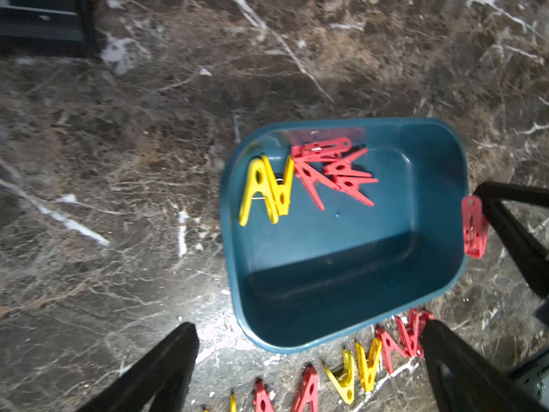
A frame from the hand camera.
- forward distance from fingertips along the gripper's axis to the single red clothespin: 0.098 m
- L/R of the single red clothespin w.r.t. gripper: right
